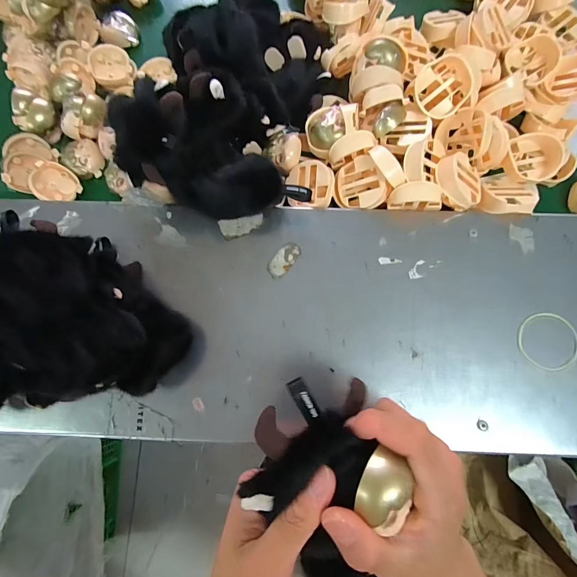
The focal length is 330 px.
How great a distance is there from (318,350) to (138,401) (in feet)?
0.583

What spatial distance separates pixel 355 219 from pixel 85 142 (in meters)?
0.330

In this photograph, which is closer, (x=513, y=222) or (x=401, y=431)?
(x=401, y=431)

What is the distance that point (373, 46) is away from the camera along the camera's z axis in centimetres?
34.5

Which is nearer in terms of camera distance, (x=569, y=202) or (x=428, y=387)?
(x=428, y=387)

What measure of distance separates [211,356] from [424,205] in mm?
267

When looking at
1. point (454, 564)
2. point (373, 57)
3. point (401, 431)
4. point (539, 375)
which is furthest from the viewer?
point (373, 57)

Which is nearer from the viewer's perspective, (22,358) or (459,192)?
(22,358)

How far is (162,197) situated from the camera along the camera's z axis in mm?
361

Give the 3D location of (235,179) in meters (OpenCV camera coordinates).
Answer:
(-0.051, -0.105, 0.314)

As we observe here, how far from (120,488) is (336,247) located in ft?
3.181

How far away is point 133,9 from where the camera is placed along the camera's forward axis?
46.4 centimetres

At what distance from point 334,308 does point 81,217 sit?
292 mm

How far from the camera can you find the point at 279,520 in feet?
0.579

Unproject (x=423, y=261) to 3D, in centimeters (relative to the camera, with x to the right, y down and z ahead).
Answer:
(14.0, -2.8, 33.8)

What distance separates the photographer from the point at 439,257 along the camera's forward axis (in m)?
0.338

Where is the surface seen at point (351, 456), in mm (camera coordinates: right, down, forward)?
(36, 95, 184)

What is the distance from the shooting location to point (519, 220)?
34.5cm

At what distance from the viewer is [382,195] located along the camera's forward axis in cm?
34.4

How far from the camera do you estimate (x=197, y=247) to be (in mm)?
347

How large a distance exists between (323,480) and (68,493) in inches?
24.62

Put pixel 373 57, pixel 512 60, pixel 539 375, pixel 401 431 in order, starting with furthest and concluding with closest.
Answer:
pixel 512 60 → pixel 373 57 → pixel 539 375 → pixel 401 431

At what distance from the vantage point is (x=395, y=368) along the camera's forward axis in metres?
0.312
